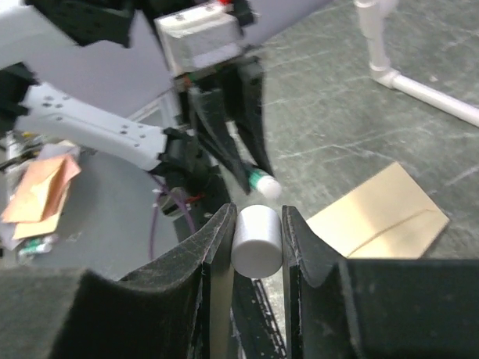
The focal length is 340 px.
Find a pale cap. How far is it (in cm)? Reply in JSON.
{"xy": [257, 232], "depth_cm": 12.1}
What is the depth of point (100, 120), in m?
0.504
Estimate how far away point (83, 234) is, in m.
0.752
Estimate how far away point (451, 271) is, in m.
0.033
